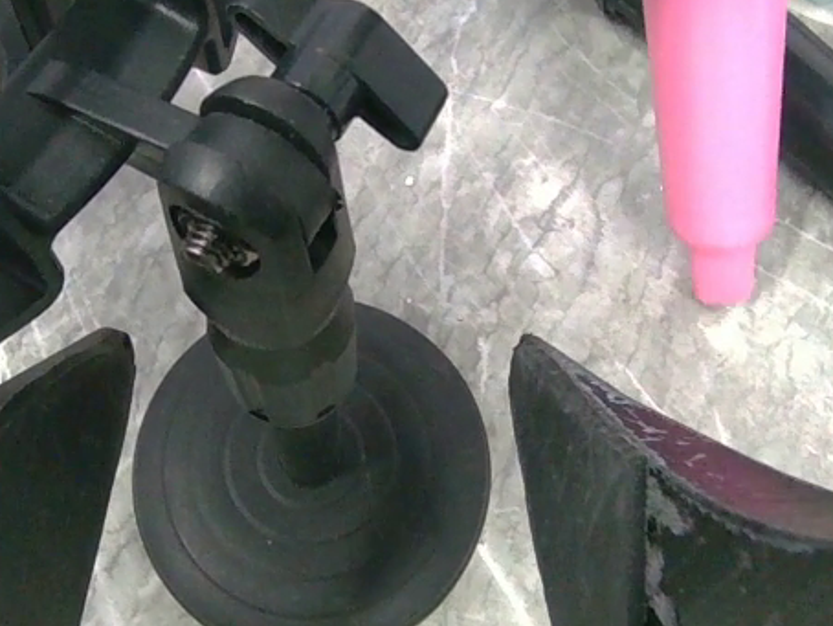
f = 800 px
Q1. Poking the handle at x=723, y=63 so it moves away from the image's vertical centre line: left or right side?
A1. left

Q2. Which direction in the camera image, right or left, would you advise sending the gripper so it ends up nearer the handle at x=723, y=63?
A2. right

